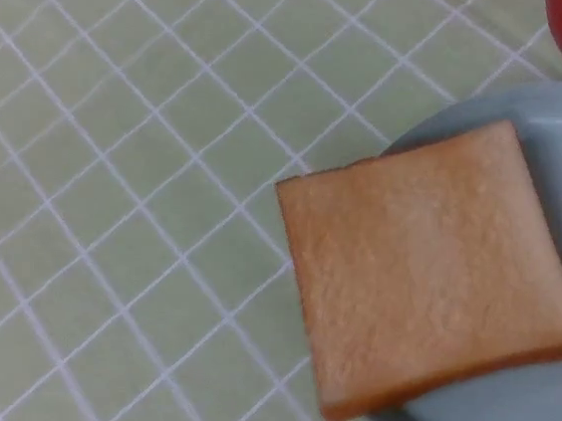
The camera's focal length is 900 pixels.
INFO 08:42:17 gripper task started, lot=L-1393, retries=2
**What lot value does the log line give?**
The log line gives the lot as L-1393.

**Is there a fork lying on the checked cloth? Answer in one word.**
No

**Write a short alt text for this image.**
A browned square of bread rests on a grey-blue plate over a green surface with a pale grid pattern.

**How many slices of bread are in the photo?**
There is one slice of bread.

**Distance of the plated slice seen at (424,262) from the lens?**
Approx. 0.406 m.

